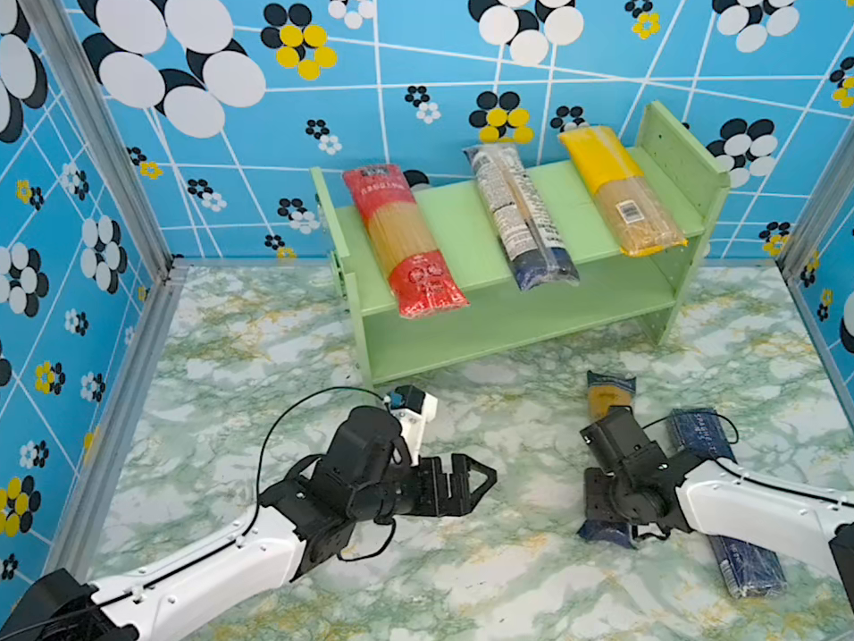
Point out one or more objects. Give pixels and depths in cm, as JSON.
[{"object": "red spaghetti package", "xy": [421, 281], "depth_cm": 76.9}, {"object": "yellow spaghetti package", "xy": [643, 226], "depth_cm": 84.5}, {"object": "green two-tier wooden shelf", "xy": [626, 299], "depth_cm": 99.1}]
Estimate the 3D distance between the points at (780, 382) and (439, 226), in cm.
61.8
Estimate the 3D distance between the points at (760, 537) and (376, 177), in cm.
62.5
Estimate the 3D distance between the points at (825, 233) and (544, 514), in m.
0.72
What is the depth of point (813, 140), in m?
1.06
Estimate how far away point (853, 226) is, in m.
1.08
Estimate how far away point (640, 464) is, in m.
0.73
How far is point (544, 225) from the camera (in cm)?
84.6
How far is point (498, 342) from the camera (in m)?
0.95
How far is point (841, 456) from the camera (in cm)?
97.2
